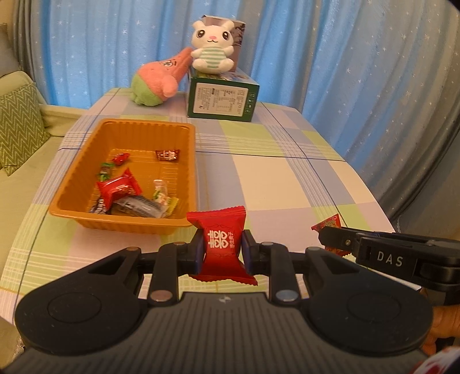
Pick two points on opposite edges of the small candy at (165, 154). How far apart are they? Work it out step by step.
True size ≈ 4.8 cm
Edges: (156, 155), (178, 154)
Size in the image = √((178 − 156)² + (155 − 154)²) = 22 px
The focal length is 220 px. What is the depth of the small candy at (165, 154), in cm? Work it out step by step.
Distance = focal length × true size ÷ size in the image = 220 × 4.8 ÷ 22 = 48.0 cm
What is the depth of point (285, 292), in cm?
6.1
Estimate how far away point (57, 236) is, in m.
0.261
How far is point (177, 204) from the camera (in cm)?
35.5
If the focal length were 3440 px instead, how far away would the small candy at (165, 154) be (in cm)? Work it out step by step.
Distance = focal length × true size ÷ size in the image = 3440 × 4.8 ÷ 22 = 750.5 cm
